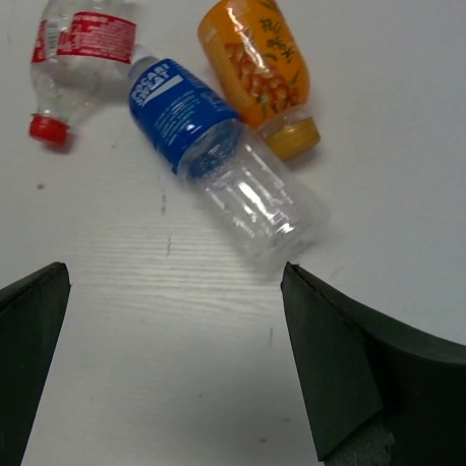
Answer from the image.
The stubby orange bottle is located 0.188m from the end effector's fingertips.
